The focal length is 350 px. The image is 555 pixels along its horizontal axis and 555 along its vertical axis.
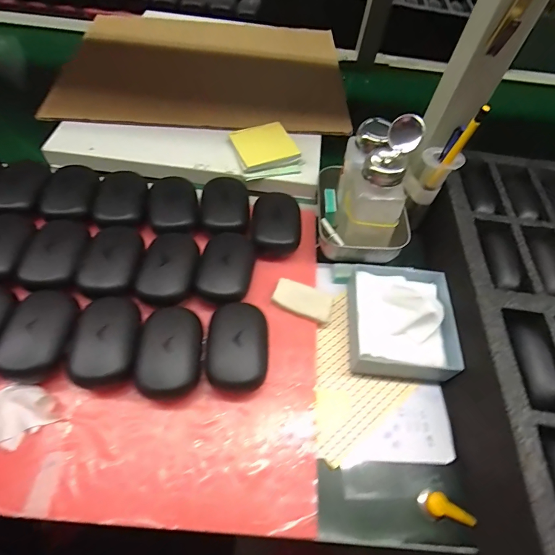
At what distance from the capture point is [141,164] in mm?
457

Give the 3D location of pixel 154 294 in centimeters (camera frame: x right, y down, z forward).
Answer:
(-12.5, 1.7, 35.7)

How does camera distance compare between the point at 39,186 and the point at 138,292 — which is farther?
the point at 39,186

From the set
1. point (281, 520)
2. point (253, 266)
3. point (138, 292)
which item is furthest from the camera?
point (253, 266)

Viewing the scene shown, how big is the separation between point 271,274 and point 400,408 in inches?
7.52

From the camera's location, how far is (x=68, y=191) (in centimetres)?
41.7

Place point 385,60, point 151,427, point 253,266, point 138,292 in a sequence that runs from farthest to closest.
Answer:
point 385,60, point 253,266, point 138,292, point 151,427

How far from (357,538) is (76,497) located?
0.758ft

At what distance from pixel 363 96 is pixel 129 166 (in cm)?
49.2

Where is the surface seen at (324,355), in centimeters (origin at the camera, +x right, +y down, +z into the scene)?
(5.0, 8.2, 37.0)

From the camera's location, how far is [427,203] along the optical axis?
1.345ft

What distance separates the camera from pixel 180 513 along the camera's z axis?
0.923ft

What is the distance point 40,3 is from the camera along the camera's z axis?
720 millimetres

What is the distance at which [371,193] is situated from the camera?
0.351 meters

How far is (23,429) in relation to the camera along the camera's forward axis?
0.994ft

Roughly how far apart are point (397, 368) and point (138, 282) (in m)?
0.273

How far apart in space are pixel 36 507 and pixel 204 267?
0.797 ft

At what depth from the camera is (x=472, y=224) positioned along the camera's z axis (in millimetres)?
372

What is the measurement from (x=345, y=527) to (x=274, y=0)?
0.828 meters

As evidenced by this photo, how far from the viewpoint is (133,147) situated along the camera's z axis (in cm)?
46.5

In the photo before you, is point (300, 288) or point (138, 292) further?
point (300, 288)

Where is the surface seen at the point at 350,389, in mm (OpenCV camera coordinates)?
(73, 113, 353)

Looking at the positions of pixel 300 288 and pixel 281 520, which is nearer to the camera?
pixel 281 520
